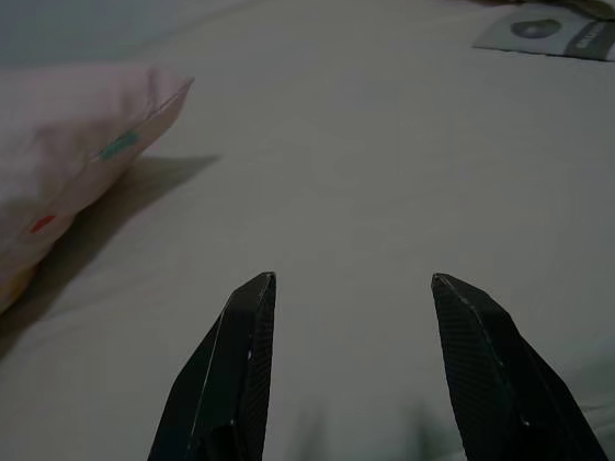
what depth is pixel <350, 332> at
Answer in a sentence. Along the camera's viewing axis, pixel <350, 332> is 27.6 cm out.
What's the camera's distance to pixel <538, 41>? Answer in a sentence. Pixel <538, 41> has a depth from the camera of 48.7 cm.
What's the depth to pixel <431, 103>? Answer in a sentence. Along the camera's viewing axis, pixel <431, 103> is 45.0 cm out.
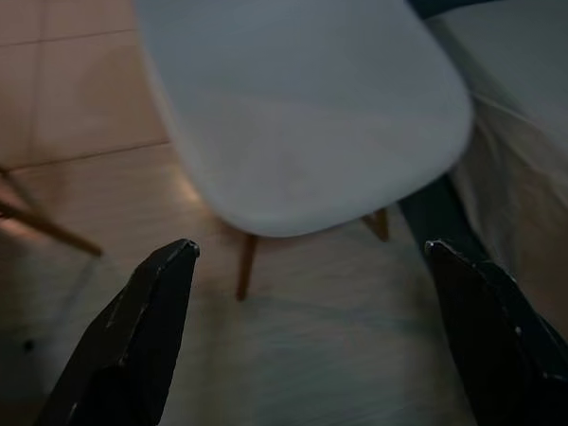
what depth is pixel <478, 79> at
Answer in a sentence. Along the camera's viewing axis, pixel <478, 79> is 60.6 cm out.
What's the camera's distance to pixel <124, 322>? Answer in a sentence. Pixel <124, 322> has a depth from the camera of 7.2 cm.
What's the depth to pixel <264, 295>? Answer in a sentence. Along the camera's viewing axis, pixel <264, 295> is 85.5 cm out.
